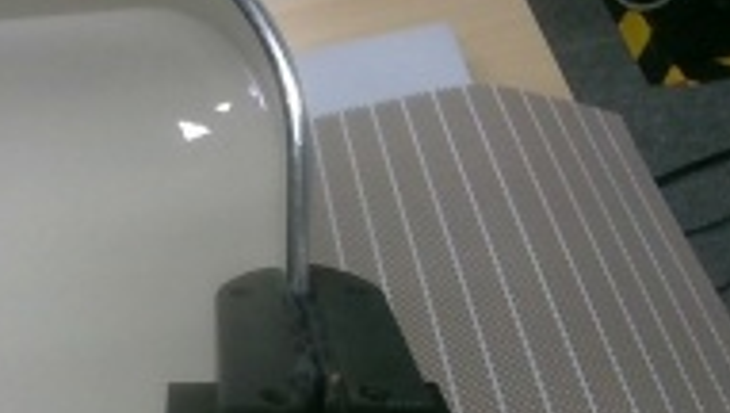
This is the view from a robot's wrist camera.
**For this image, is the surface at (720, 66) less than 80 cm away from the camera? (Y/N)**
N.

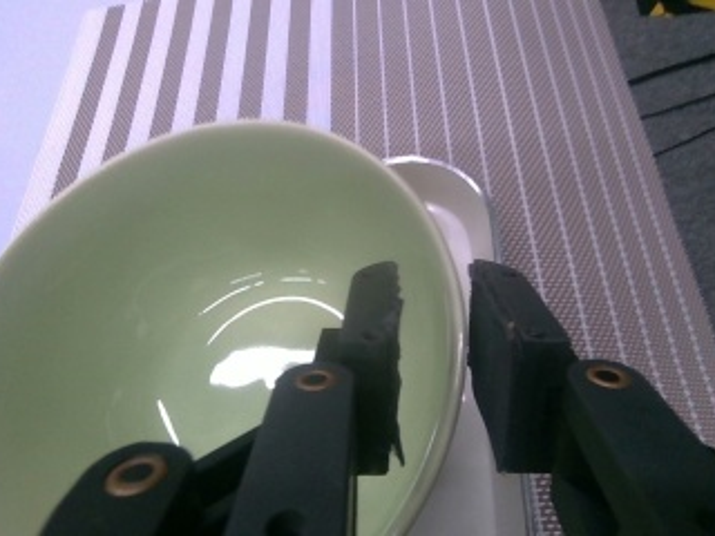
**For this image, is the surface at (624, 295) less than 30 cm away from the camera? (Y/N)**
Y.

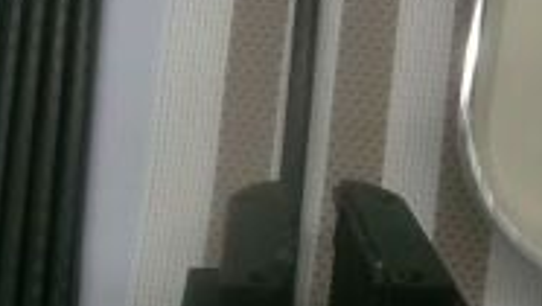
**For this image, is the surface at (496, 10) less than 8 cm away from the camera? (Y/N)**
N.

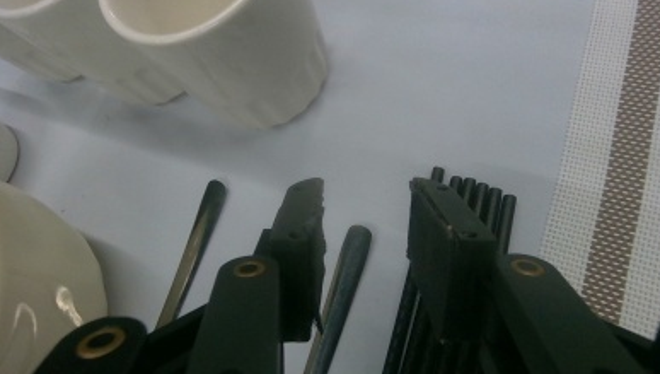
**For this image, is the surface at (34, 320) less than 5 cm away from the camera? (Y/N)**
N.

